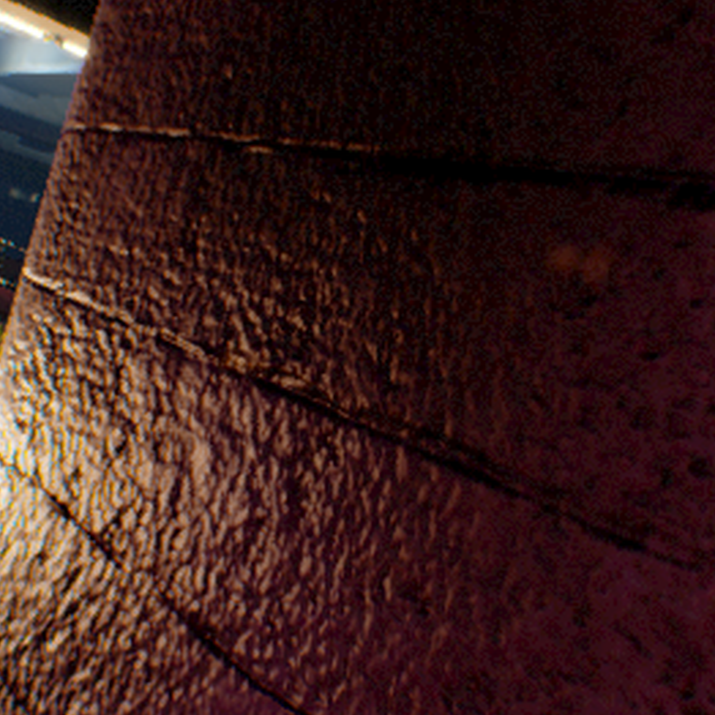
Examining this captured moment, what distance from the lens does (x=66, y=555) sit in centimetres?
179

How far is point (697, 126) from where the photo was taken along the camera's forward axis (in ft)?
3.10

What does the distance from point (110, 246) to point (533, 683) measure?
4.29ft

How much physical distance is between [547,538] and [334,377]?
433 mm

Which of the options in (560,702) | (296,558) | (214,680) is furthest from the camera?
(214,680)

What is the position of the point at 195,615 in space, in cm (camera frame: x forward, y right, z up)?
(145, -26, -42)

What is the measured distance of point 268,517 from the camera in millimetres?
1362

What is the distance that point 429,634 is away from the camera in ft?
3.61

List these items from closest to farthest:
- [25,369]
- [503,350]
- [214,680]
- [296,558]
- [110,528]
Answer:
1. [503,350]
2. [296,558]
3. [214,680]
4. [110,528]
5. [25,369]

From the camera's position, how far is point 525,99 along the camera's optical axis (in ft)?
3.70

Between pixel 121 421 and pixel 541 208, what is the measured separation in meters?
1.00

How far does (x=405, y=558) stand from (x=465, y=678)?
17cm

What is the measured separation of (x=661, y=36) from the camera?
99 centimetres

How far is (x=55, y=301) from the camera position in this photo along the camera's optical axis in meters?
2.04

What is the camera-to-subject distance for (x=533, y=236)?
1083mm

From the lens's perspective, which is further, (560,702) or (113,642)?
(113,642)

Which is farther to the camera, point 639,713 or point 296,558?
point 296,558

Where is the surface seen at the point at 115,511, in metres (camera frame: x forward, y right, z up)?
(1.69, -0.46, -0.29)

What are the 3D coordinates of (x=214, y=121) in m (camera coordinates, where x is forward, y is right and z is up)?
(1.68, -0.27, 0.46)

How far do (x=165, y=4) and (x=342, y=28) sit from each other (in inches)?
26.0

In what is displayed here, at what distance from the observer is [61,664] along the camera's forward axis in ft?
5.69

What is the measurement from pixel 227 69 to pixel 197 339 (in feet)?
1.74

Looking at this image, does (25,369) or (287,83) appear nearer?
(287,83)
